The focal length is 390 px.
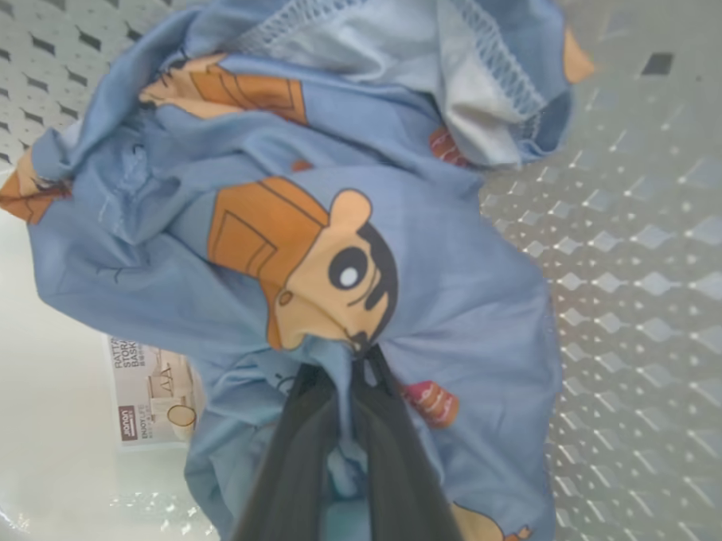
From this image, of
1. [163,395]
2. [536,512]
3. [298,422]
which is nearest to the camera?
[298,422]

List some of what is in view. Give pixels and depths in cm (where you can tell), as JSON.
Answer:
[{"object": "small cream-white perforated plastic basket", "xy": [634, 262], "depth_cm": 10.1}, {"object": "printed label sticker", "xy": [151, 398], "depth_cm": 16.0}, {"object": "soft light-blue clothes", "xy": [324, 223]}]

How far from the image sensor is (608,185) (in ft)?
0.335

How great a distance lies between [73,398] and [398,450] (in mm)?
160

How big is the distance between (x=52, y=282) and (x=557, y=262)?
5.79 inches

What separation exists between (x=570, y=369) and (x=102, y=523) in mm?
200

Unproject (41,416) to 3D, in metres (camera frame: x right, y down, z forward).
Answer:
(-0.136, 0.063, 0.155)

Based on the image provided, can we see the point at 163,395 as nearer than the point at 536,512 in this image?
No

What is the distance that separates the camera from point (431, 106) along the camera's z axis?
98mm

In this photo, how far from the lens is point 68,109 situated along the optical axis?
114mm

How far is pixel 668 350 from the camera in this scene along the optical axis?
0.319 feet

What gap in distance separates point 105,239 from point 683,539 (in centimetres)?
16.4

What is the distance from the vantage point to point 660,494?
0.104 metres

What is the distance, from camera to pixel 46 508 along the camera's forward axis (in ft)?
0.520

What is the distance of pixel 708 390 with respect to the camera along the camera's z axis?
0.292 ft

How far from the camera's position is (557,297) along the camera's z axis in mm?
130

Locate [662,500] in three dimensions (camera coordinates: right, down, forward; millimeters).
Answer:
(79, 60, 104)

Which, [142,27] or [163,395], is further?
[163,395]
